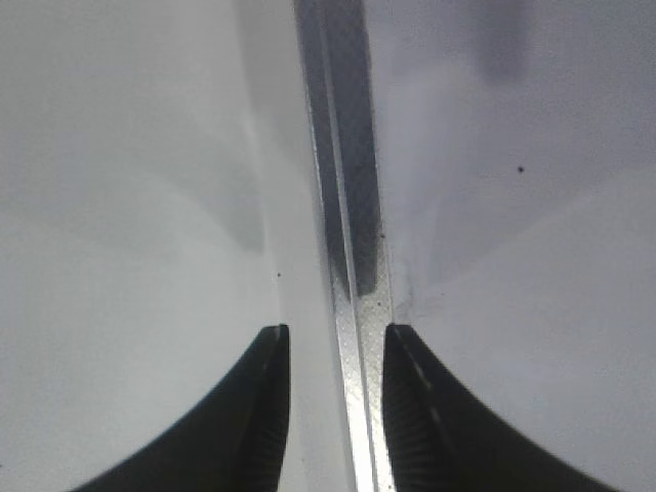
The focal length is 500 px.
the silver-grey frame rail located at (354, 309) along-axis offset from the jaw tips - 4 centimeters.
